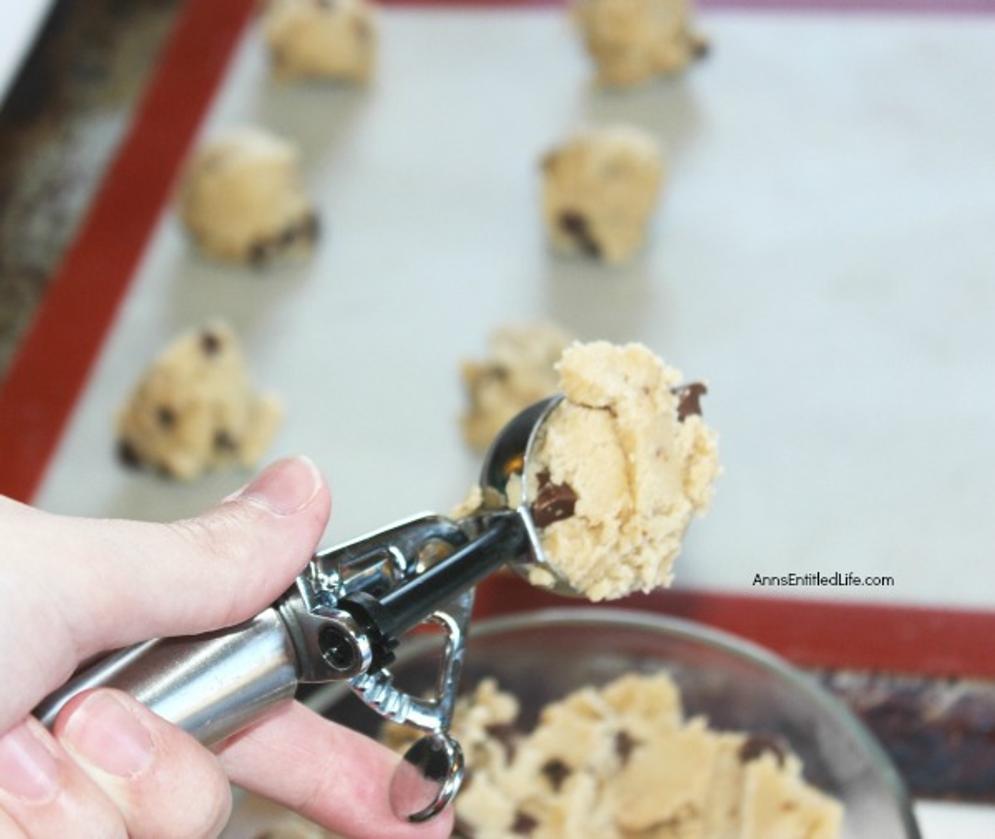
Measured from the camera, the cookie dough ball at (619, 471) is 37.1 cm away.
As the crow flies, the surface at (757, 717) to the cookie dough ball at (619, 471) is 8.7 cm.
The z-distance from the camera to the cookie dough scoop at (349, 630) is 31.9 cm.
